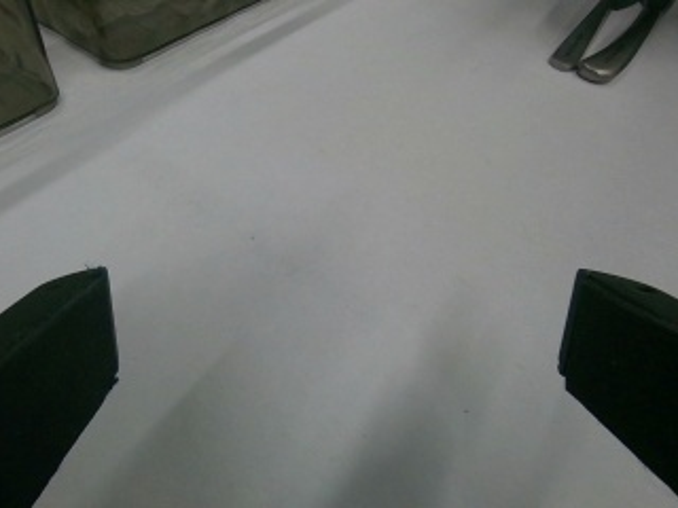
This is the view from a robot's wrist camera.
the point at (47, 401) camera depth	6.1 centimeters.
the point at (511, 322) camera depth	15.0 centimeters.
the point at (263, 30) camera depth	22.7 centimeters.
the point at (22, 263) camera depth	12.8 centimeters.
